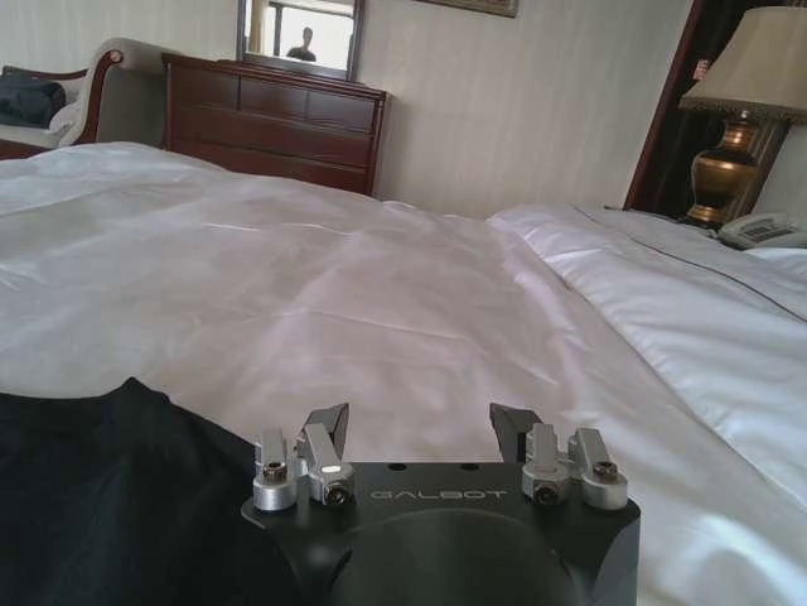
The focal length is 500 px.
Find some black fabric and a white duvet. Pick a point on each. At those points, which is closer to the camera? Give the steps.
Black fabric: at (32, 100), depth ≈ 256.4 cm
White duvet: at (265, 299), depth ≈ 52.5 cm
Depths: 52.5 < 256.4
Closer to the camera: white duvet
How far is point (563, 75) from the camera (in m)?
2.870
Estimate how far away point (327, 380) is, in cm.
39.5
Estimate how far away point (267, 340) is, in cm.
44.1
